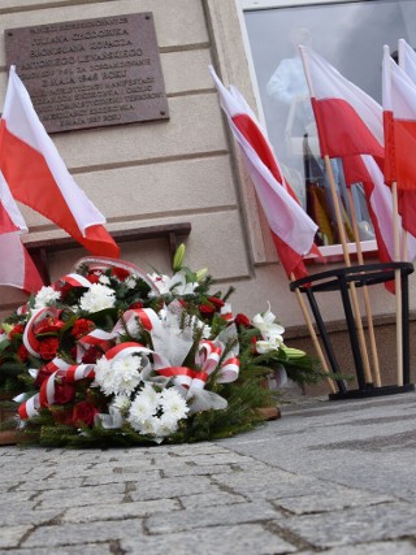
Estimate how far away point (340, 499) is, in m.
0.94
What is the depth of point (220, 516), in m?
0.95
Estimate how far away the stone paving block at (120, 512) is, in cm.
109.3
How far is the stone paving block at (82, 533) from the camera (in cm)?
93.9
